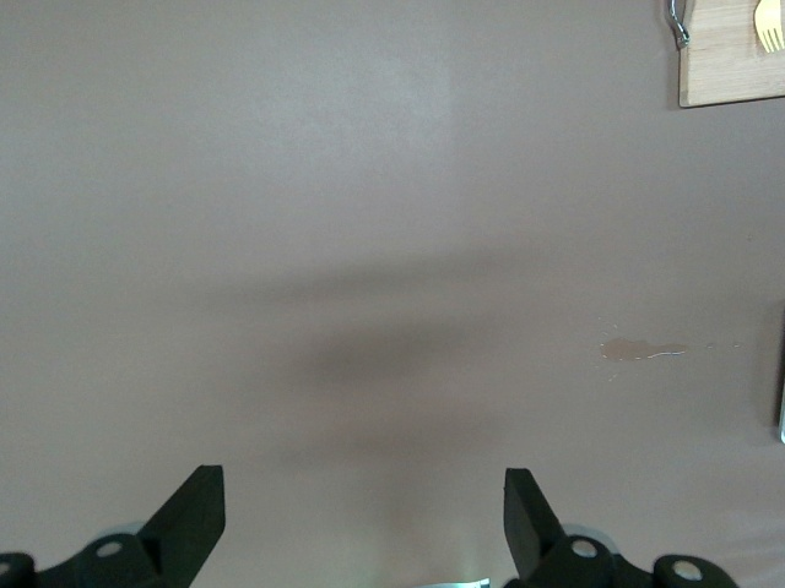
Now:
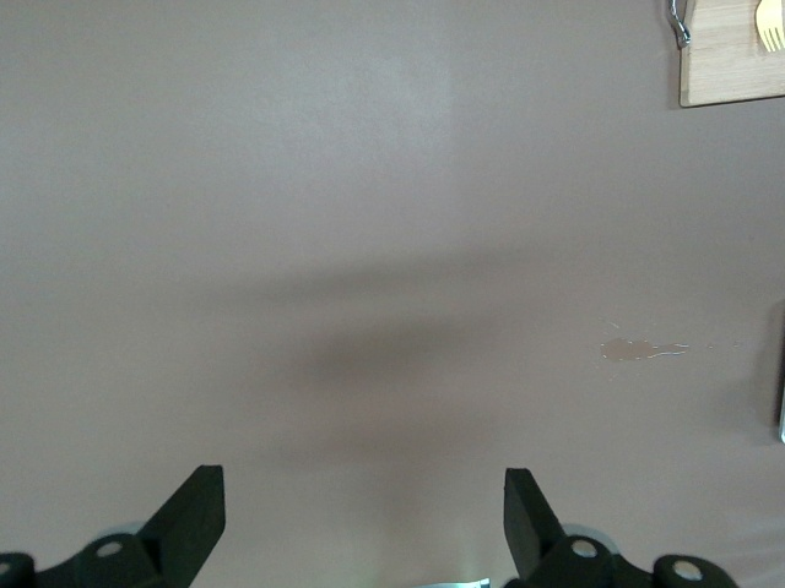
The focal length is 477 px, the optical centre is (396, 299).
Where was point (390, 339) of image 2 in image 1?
[390, 340]
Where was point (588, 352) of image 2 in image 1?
[587, 352]
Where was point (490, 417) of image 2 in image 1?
[489, 417]
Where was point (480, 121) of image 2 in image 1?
[480, 122]
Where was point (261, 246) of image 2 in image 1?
[262, 247]
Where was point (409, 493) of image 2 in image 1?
[409, 493]
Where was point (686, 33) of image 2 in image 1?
[685, 34]
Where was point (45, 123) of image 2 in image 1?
[46, 123]
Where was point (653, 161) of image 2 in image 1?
[652, 161]
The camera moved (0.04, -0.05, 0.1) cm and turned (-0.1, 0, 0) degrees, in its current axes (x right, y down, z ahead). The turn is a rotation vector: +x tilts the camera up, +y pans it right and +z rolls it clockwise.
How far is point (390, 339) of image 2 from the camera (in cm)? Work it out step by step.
Same point in image 1: (390, 340)
Lens distortion: small
With the camera's turn undone = (390, 340) rotated by (0.1, 0, 0) degrees = (390, 339)
Parallax in x = 390 - 390 = 0 px, too small to triangulate
Depth by eye ≈ 56.7 cm
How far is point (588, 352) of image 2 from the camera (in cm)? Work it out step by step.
Same point in image 1: (587, 352)
Lens distortion: small
With the camera's turn undone = (587, 352) rotated by (0.1, 0, 0) degrees = (587, 351)
Parallax in x = 587 - 588 = -1 px, too small to triangulate
Depth by eye ≈ 58.6 cm
